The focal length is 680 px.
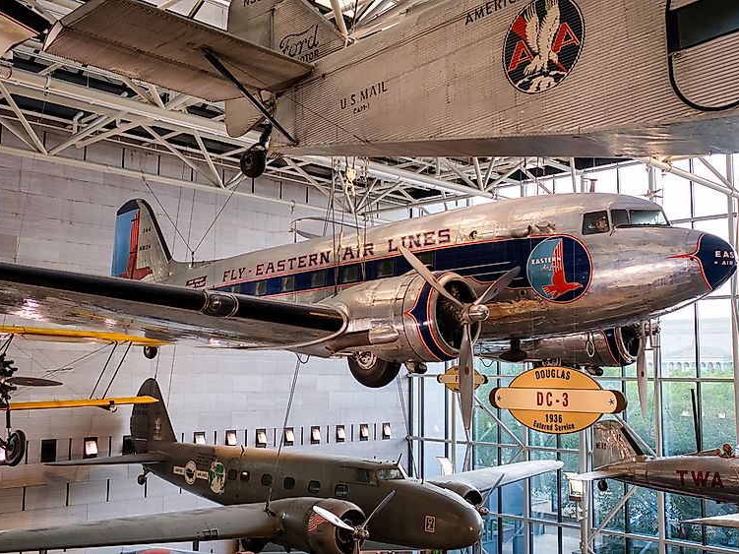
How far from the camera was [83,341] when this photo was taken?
10303mm

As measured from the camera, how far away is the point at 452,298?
6293mm

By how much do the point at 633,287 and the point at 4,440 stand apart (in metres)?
12.0

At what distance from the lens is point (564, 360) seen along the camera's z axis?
9521 millimetres

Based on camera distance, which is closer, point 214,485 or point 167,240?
point 214,485

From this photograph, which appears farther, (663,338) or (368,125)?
(663,338)

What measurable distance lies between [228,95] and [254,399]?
12.3m

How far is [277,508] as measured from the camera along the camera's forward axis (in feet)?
33.2

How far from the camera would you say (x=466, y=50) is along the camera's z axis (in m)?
4.84

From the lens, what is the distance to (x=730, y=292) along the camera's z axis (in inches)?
557

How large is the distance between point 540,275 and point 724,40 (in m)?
3.70

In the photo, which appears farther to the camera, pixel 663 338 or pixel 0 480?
pixel 663 338

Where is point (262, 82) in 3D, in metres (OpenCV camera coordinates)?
(-0.94, -1.71, 5.96)

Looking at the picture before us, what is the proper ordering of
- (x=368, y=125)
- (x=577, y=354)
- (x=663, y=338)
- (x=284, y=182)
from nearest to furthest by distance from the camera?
(x=368, y=125), (x=577, y=354), (x=663, y=338), (x=284, y=182)

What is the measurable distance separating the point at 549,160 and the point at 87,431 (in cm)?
1264

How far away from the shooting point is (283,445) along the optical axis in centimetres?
1713

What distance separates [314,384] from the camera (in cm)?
1849

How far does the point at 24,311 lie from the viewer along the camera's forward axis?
6.31 meters

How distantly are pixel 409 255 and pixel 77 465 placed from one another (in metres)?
10.5

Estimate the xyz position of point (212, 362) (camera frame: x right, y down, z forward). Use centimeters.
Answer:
(-381, 207, 1645)

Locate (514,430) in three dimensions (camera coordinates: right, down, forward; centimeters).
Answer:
(392, 417, 1861)

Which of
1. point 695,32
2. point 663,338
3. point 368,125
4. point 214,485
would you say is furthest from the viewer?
point 663,338

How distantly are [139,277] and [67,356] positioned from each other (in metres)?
3.11
